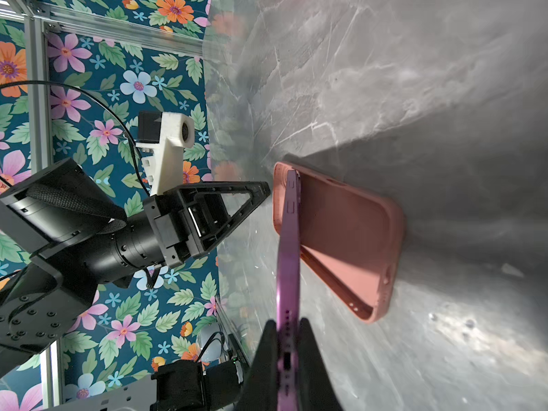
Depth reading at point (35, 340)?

23.1 cm.

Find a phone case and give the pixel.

(343, 242)

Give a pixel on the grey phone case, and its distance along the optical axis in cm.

Grey phone case not visible.

